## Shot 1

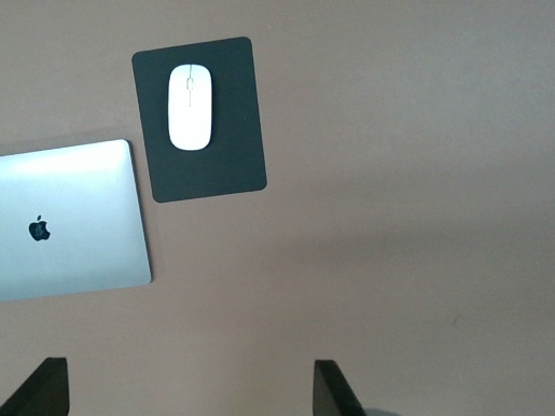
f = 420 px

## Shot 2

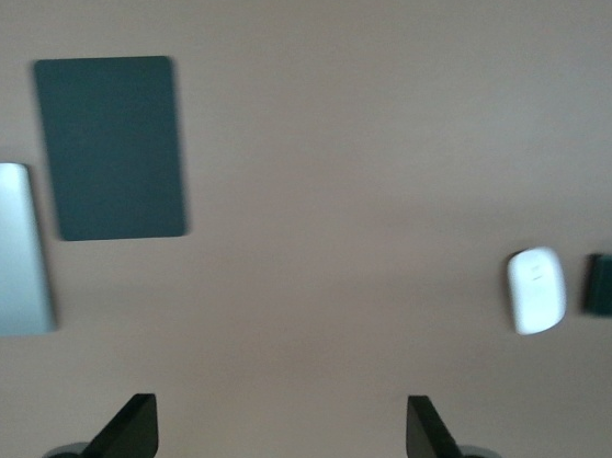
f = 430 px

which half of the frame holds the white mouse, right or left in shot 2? right
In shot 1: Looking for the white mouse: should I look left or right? left
